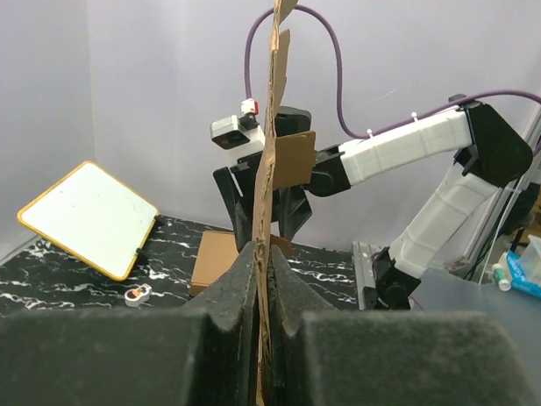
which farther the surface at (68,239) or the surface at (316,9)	The surface at (316,9).
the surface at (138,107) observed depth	87 cm.
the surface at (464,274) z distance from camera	86 cm.
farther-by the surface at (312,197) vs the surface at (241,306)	82 cm.
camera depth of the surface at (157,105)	86 cm.
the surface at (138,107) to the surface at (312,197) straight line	50 cm.
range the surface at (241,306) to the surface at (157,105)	87 cm.
